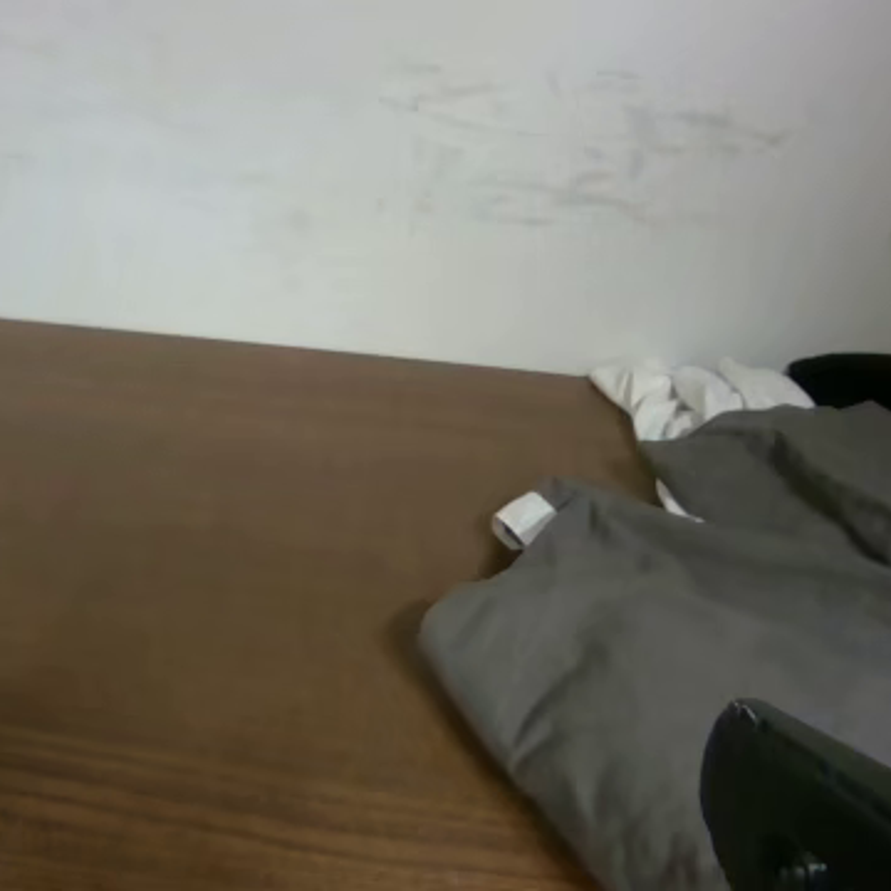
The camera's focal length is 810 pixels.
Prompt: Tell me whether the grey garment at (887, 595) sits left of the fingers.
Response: no

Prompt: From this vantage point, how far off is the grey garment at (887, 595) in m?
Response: That's 0.328 m.

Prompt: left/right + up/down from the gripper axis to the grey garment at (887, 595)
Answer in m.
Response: Move the gripper 0.227 m to the right and 0.122 m down.

